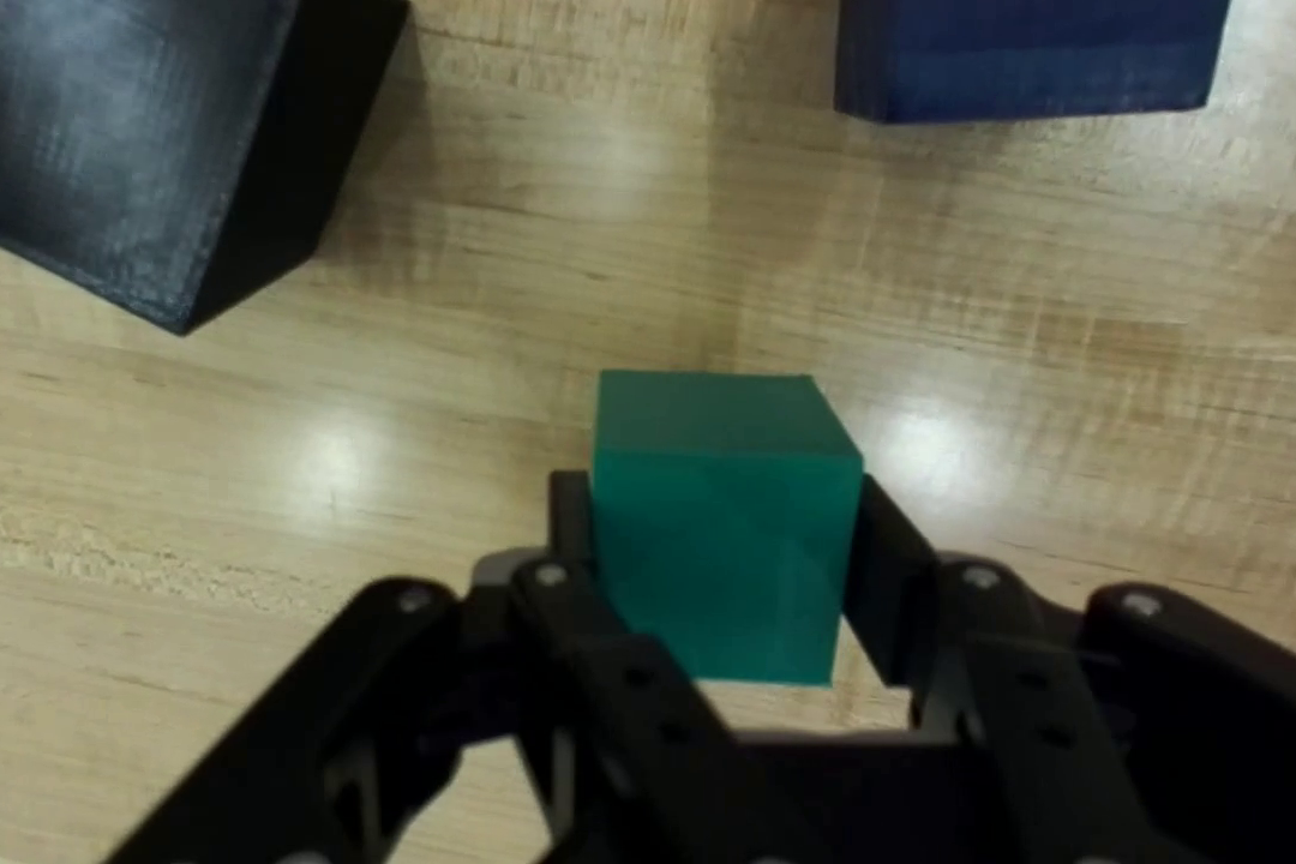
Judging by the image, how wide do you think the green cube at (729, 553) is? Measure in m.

0.043m

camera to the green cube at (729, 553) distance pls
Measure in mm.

149mm

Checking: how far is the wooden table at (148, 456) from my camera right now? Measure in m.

0.251m

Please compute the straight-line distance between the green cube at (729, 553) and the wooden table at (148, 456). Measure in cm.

17.8cm

